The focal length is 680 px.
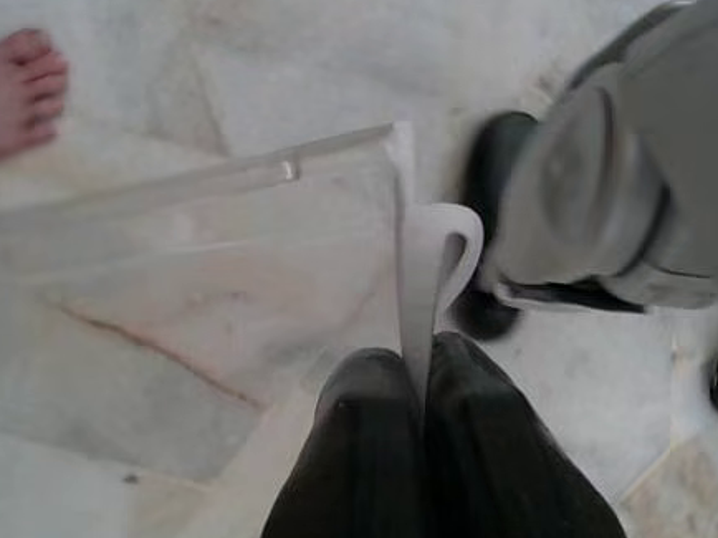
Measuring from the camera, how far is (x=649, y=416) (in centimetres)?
64.4

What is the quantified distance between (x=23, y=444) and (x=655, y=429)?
2.096 ft

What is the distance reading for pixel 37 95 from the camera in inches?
23.86

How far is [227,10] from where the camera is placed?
609mm

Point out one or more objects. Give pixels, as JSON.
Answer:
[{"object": "clear plastic bag", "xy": [153, 278]}]

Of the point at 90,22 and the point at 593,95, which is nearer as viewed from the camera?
the point at 593,95

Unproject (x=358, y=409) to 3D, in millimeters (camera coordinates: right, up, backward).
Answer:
(0, -15, -71)

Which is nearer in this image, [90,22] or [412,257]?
[412,257]

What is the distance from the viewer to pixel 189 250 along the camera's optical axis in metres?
0.635

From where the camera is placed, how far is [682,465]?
646 mm

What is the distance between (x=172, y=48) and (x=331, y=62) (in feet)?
0.472

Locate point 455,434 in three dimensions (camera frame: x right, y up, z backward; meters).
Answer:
(0.010, -0.017, -0.069)

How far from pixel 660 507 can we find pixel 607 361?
0.163m

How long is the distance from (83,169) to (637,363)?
0.557m

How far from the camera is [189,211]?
2.065 ft

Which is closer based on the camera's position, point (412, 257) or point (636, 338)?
point (412, 257)

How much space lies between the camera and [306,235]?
24.48 inches

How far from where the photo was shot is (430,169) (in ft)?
2.013
